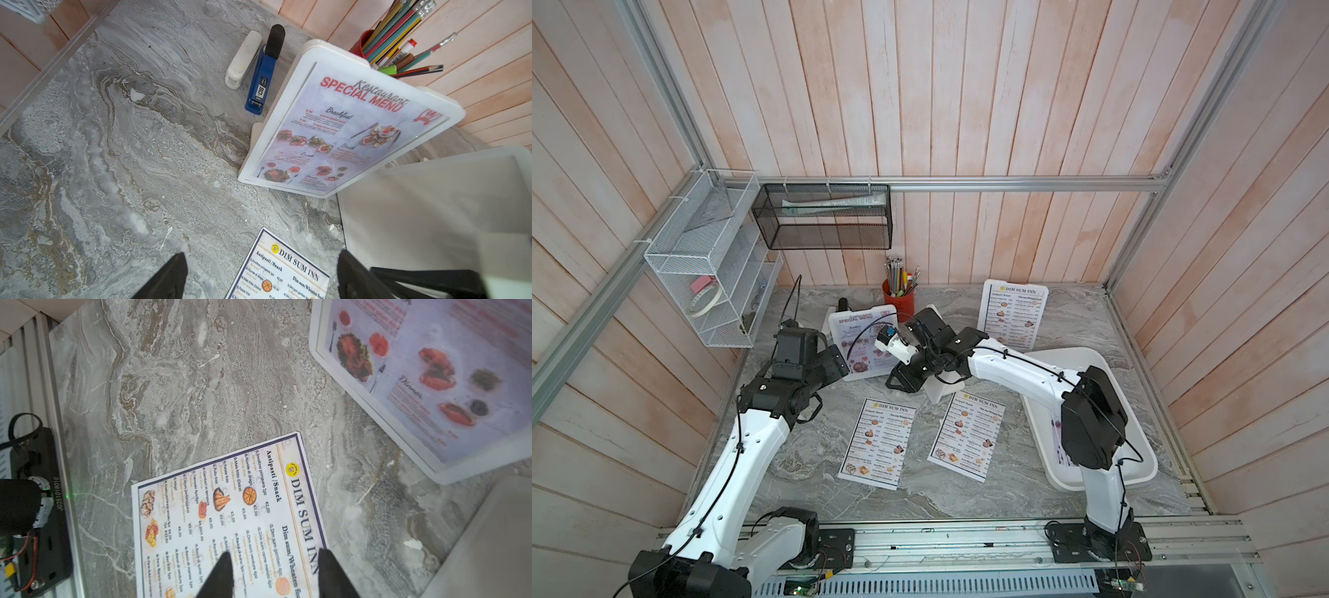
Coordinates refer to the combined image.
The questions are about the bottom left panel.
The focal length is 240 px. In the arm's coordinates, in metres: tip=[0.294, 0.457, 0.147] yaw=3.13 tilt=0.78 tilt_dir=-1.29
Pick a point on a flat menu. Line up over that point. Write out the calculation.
Flat menu: pixel (231, 514)
Spot straight below the gripper: (317, 530)
Offset right in the image: about -0.086 m
Offset up in the image: about 0.011 m
Image right, in the arm's axes = (cos(yaw), sin(yaw)) = (cos(3.13), sin(3.13)) = (-1.000, 0.012)
Image up, in the arm's axes = (-sin(yaw), cos(yaw)) = (-0.012, -1.000)
Move = offset right * image right + offset up * image up = -0.086 * (-1.000, 0.012) + 0.011 * (-0.012, -1.000) = (0.086, -0.012) m
Target = tip + move = (0.294, 0.457) + (0.086, -0.012) = (0.380, 0.445) m
Distance to move = sqrt(0.086^2 + (-0.012)^2) = 0.087 m
Lined up before moving (within 0.02 m)? 0.087 >= 0.02, so no
